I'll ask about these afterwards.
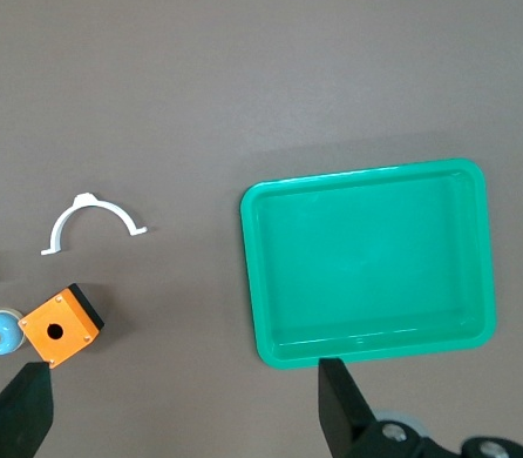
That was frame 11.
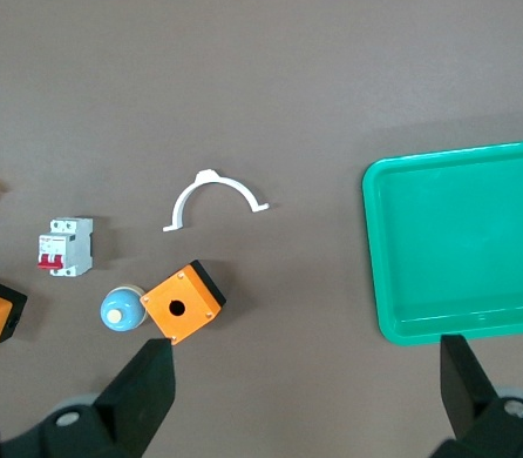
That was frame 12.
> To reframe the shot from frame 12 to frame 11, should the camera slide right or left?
right
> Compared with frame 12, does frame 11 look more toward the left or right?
right
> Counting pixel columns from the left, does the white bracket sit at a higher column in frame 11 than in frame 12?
no
